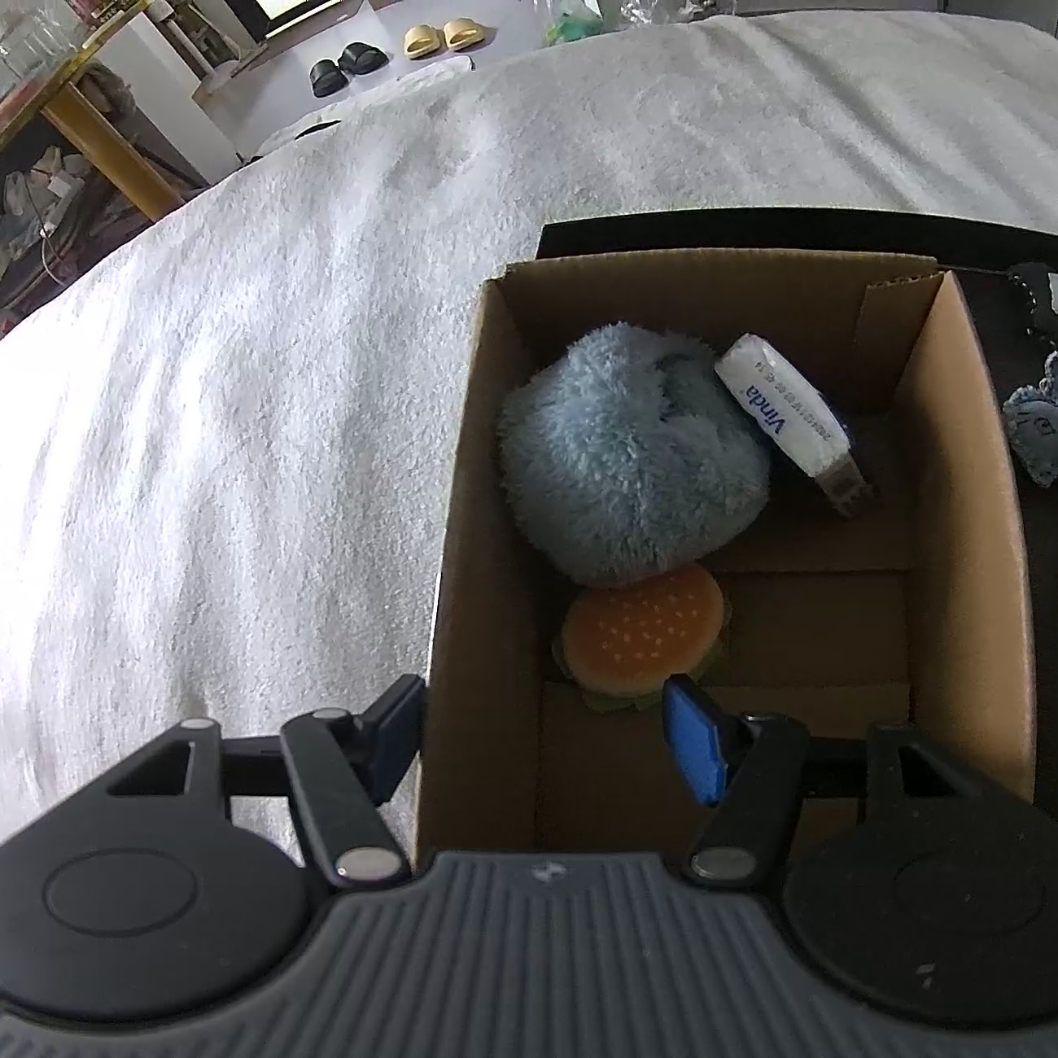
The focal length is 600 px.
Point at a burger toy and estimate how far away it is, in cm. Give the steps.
Position in the image: (643, 627)
Edge pixels: (559, 659), (727, 616)
Size in pixels = sqrt((727 - 559)^2 + (659 - 616)^2) = 173 px
Physical size: about 5.7 cm
Depth = focal length * physical size / size in pixels = 600 * 5.7 / 173 = 19.8 cm
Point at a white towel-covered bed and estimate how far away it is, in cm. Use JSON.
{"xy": [227, 366], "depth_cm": 36.4}
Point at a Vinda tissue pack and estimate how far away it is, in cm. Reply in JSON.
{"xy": [784, 411], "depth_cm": 15.9}
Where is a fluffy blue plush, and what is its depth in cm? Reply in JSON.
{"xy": [626, 472], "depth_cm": 14.9}
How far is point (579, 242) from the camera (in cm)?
26.9
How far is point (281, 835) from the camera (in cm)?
23.0
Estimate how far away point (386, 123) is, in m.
0.424
